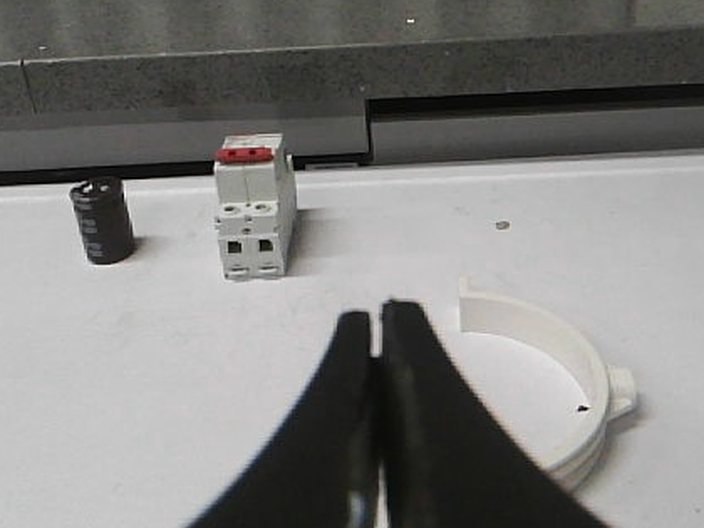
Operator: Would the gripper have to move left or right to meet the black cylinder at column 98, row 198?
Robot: left
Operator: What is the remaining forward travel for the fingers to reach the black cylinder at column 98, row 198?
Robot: roughly 347 millimeters
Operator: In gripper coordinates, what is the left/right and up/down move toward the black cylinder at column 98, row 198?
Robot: 168 millimeters to the left, 130 millimeters down
